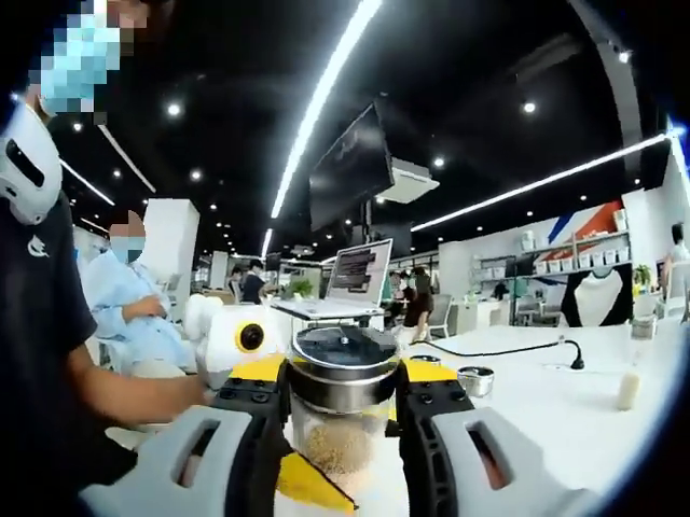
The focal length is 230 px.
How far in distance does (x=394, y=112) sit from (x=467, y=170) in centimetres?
177.1

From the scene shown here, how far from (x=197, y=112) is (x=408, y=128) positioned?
2.872m

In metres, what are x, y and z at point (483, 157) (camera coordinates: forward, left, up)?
(2.807, -2.205, 1.570)

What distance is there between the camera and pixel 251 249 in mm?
6954

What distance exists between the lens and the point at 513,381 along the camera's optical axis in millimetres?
289

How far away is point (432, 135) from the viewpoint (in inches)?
102.44

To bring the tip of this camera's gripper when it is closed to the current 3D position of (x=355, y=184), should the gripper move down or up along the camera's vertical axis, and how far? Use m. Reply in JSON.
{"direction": "up", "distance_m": 0.321}

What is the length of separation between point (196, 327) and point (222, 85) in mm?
2927

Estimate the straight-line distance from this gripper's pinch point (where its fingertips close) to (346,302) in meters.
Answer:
0.733

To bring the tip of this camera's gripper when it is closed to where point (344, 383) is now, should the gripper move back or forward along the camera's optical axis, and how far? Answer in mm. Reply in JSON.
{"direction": "back", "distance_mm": 48}

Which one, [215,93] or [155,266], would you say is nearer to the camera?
[215,93]

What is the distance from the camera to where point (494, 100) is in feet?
5.605

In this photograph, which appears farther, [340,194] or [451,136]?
[451,136]

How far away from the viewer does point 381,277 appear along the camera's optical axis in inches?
29.24

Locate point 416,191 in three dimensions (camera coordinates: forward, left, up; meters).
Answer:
(3.334, -1.163, 1.050)

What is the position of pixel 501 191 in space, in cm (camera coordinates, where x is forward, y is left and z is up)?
(354.8, -314.8, 132.2)

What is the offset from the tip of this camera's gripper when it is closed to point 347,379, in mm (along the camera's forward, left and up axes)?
(-48, 9, 8)

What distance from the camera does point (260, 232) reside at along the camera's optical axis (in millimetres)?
6677

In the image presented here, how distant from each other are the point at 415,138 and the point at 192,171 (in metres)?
4.034

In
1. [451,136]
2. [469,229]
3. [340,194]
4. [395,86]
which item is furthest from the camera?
[469,229]

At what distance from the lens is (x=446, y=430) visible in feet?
0.150

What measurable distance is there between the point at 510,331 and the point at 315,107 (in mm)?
2219

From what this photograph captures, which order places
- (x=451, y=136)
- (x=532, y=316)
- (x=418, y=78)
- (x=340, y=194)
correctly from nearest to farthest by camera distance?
(x=340, y=194)
(x=418, y=78)
(x=451, y=136)
(x=532, y=316)

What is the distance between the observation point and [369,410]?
84 mm

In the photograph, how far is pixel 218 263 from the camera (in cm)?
670.1

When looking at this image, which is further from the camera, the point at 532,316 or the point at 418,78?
the point at 532,316

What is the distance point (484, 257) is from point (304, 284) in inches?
173.55
